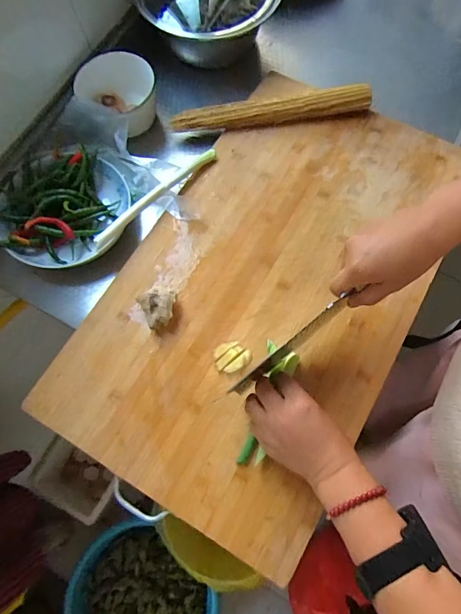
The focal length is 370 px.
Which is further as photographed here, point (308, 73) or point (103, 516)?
point (103, 516)

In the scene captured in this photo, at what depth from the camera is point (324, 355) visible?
0.480 metres

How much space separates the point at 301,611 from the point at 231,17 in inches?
51.31

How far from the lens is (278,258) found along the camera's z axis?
0.532 metres

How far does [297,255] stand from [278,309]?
86 millimetres

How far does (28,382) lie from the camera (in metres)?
0.938

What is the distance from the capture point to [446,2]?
0.695 metres

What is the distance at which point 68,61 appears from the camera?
0.696 metres

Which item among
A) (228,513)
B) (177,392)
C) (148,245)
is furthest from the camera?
(148,245)

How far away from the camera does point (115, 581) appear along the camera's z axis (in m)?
0.970

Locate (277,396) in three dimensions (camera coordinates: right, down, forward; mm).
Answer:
(52, 99, 405)

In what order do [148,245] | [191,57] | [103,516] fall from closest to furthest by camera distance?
1. [148,245]
2. [191,57]
3. [103,516]

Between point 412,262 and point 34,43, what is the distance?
730mm

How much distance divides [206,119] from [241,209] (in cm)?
15.9

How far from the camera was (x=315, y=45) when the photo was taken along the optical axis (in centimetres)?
69.1

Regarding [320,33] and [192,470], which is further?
[320,33]

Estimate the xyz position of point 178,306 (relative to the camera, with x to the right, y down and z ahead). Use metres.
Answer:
(-0.070, -0.001, 0.509)

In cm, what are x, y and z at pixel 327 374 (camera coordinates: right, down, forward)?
(12.6, 8.7, 47.4)

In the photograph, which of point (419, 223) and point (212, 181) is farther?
point (212, 181)

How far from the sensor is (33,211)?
55.0 centimetres

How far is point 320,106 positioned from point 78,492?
111.3cm

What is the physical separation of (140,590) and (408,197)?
1.108 m

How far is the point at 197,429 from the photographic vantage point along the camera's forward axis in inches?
18.10
